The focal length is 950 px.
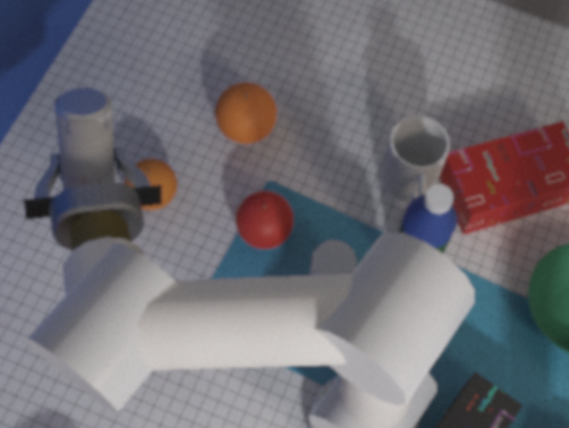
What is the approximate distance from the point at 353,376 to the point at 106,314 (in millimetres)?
206

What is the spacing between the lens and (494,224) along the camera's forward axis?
1238mm

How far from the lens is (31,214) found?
35.66 inches

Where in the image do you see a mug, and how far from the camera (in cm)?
(419,151), 126.8 cm

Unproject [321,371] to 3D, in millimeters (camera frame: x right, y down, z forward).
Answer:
(45, 191, 1158)

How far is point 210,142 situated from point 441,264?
59.6cm

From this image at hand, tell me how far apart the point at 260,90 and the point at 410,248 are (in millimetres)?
534

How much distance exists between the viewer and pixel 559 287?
120.4 cm

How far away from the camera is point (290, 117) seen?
130.3 centimetres

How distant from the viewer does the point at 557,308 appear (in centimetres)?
119.3

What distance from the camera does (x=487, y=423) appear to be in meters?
1.064

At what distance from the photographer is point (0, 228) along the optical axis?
4.023 feet

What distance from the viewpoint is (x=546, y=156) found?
47.83 inches

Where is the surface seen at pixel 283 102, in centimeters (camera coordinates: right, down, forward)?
(-0.1, -15.3, 131.2)
